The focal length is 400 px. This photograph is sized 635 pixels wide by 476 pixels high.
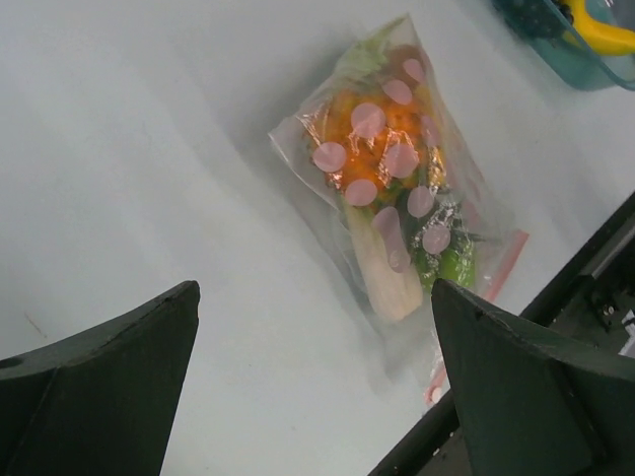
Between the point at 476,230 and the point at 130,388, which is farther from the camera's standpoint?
the point at 476,230

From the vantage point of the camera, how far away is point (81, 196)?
0.330m

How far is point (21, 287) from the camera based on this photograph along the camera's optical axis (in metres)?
0.310

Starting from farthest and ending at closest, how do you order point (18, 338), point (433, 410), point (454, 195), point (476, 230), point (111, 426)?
point (476, 230) > point (433, 410) > point (454, 195) > point (18, 338) > point (111, 426)

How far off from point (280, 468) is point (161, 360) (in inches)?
12.80

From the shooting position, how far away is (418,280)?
0.389 meters

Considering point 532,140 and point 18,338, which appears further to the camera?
point 532,140

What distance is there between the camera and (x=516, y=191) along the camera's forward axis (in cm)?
51.5

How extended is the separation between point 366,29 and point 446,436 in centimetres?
47.2

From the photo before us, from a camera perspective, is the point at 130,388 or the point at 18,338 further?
the point at 18,338

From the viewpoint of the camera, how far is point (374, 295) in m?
0.389

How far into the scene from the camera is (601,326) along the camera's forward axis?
1.814 ft

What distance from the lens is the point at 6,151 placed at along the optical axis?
0.313 metres

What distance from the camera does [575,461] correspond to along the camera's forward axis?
6.9cm

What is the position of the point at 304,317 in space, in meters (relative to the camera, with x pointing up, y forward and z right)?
(-0.079, 0.397, -0.013)

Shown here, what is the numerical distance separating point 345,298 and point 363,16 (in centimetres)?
31.4

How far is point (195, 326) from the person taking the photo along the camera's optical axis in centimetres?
14.2

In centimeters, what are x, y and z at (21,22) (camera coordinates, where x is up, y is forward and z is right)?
(17.5, 32.3, -24.0)

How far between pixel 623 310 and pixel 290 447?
0.515 metres

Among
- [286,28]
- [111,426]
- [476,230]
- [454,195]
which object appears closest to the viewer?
[111,426]

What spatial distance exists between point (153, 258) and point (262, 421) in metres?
0.183

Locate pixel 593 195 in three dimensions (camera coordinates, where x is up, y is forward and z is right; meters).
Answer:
(0.062, 0.572, 0.405)

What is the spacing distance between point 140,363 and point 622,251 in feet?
2.256
